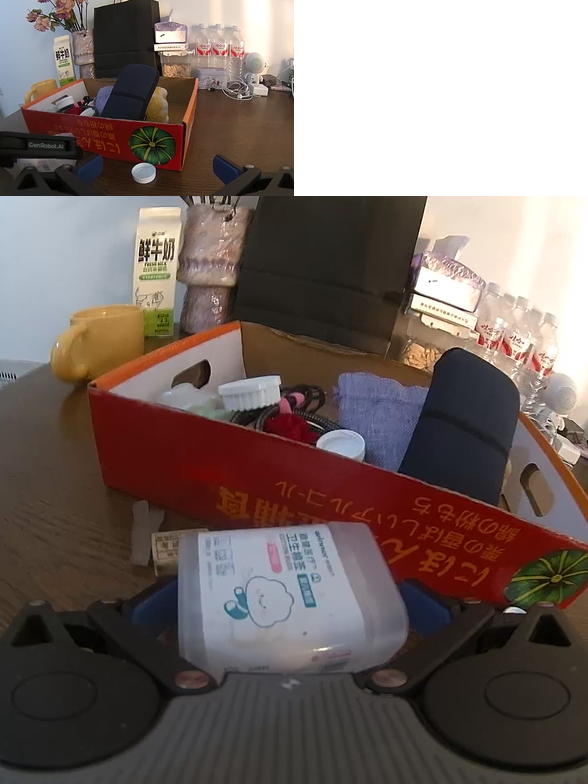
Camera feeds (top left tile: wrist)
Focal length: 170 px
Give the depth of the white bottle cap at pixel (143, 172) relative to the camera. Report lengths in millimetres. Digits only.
201

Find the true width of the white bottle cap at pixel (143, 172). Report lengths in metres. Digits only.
0.031

